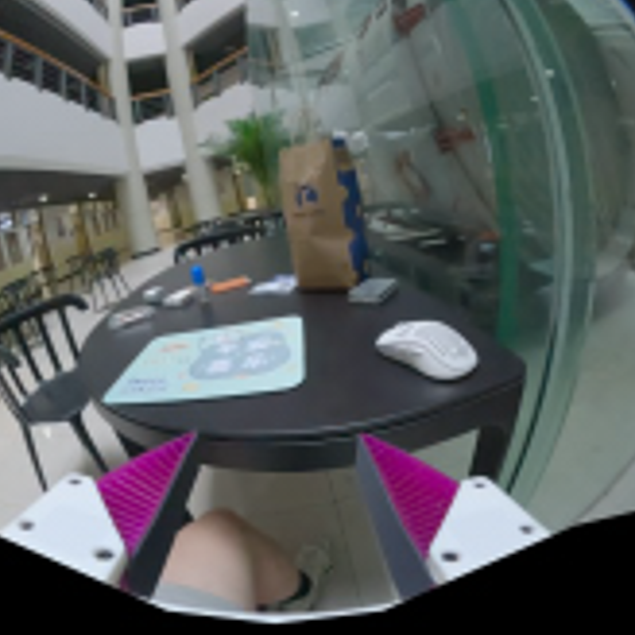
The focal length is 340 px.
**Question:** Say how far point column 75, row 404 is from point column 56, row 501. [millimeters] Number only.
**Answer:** 1174

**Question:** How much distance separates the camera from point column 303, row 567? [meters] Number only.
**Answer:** 0.788

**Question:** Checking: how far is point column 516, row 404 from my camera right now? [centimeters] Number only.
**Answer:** 31.6

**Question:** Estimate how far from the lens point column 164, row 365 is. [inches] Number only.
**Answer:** 17.7

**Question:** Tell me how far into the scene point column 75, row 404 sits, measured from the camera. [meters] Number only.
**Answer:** 0.931

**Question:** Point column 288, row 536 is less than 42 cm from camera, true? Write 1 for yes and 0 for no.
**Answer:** 0

